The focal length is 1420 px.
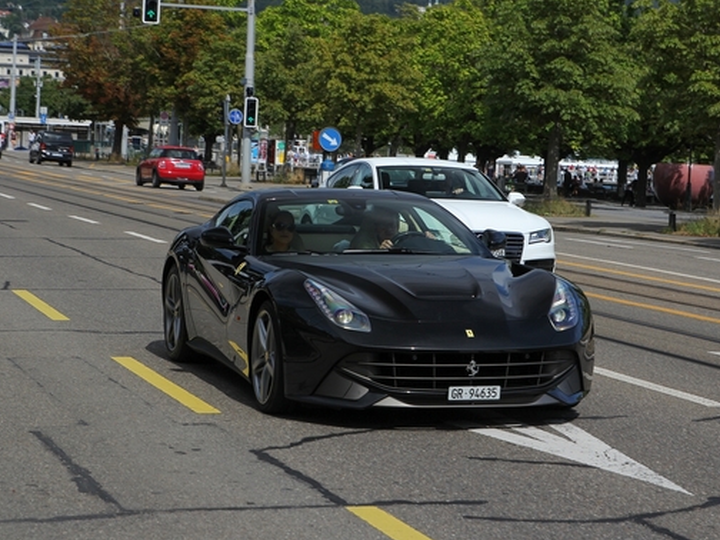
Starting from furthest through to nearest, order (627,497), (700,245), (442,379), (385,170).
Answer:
(700,245) > (385,170) > (442,379) > (627,497)

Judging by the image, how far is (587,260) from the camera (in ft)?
72.3

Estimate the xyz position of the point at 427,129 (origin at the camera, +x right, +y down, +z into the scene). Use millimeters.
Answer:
(3434, -7121, 71616)

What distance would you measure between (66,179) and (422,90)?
22.8 m

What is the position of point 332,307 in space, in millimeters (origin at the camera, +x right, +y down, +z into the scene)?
(-142, 194, 7250)

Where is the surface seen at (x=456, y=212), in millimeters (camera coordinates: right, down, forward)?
(1093, -656, 16043)

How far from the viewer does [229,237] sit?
8413 mm

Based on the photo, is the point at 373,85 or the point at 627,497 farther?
the point at 373,85

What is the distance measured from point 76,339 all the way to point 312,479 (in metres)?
4.88

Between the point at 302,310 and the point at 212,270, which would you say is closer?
the point at 302,310

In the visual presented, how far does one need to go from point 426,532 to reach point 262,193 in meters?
4.25

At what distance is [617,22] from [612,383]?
56.6 metres

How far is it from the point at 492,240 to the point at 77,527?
4.40 metres

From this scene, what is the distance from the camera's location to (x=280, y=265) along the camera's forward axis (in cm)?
803

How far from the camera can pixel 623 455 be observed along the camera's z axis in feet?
22.1

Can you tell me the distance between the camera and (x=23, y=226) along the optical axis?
24.2 m

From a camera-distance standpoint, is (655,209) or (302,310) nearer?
(302,310)

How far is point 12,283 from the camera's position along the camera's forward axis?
48.0 ft

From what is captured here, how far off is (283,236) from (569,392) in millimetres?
2100

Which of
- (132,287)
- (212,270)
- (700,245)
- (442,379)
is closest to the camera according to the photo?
(442,379)

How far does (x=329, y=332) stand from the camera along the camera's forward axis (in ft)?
23.4

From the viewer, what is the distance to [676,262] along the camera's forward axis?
22.7m

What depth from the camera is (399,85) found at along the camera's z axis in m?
57.4
